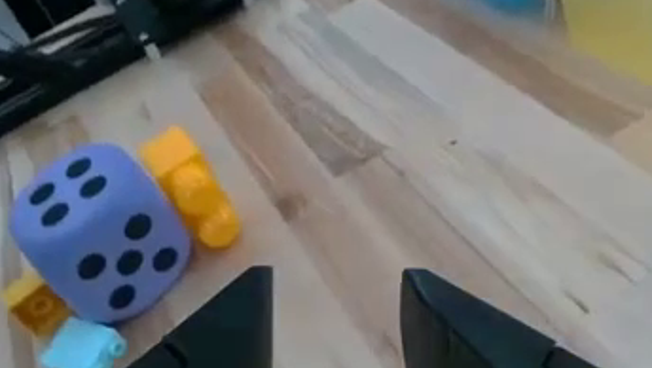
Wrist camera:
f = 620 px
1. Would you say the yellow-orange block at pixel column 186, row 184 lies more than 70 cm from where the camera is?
no
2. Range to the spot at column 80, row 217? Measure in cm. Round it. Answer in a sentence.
The spot at column 80, row 217 appears at a camera distance of 32 cm.
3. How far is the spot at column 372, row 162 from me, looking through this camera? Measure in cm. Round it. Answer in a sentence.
The range from the camera to the spot at column 372, row 162 is 41 cm.
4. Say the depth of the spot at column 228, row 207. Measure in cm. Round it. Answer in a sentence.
From the viewpoint of this photo, the spot at column 228, row 207 is 38 cm away.
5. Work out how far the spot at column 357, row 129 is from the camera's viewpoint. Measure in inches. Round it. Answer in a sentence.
The range from the camera to the spot at column 357, row 129 is 17 in.
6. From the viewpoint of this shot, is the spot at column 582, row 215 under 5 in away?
no
